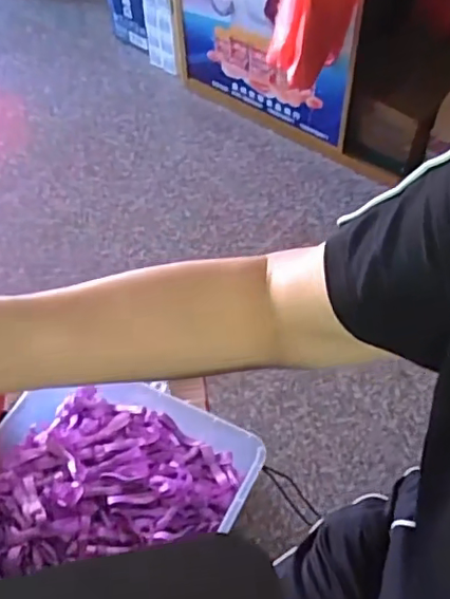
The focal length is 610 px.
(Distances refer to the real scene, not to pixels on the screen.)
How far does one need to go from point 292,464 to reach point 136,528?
513mm

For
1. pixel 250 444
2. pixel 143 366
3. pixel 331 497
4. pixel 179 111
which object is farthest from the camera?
pixel 179 111

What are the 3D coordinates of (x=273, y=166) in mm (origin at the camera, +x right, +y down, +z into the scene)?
(135, -371, 1688)

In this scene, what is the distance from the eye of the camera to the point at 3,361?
356 millimetres

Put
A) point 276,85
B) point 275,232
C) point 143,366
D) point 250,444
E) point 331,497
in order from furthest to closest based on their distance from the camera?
point 276,85, point 275,232, point 331,497, point 250,444, point 143,366

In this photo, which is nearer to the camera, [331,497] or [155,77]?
[331,497]

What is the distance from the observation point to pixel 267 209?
1.57 m

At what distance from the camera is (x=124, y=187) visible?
63.55 inches

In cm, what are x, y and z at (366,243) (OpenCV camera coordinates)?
(7.1, -2.8, 30.5)

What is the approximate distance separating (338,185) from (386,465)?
2.590 ft

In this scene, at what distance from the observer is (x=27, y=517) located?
26.57 inches

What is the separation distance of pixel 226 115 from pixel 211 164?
0.752 feet

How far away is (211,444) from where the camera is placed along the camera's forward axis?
75.0 cm

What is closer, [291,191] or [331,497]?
[331,497]

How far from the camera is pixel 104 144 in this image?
1.78 metres

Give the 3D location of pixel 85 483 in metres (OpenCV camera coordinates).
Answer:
(-0.154, 0.202, 0.687)

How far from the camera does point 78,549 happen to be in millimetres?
649

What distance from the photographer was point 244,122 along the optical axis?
183.7 centimetres

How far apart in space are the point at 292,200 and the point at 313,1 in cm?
48.2

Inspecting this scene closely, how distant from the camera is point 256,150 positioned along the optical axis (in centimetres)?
175.1

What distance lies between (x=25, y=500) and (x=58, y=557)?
78 millimetres

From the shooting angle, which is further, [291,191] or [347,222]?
[291,191]

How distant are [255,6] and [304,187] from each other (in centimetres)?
47.0
